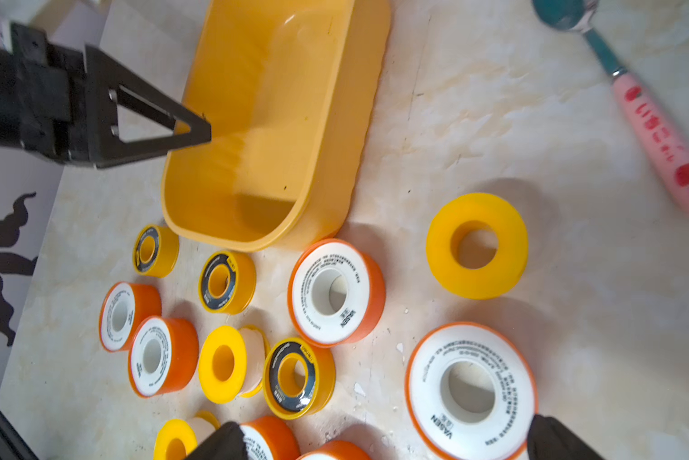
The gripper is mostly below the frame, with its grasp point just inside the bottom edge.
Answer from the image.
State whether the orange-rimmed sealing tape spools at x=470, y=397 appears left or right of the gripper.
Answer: Right
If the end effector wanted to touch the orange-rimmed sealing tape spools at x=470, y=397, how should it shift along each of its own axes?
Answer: 0.050 meters to the right, 0.067 meters down, 0.074 meters forward
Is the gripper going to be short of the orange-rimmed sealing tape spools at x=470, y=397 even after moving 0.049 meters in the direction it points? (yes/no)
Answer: Yes
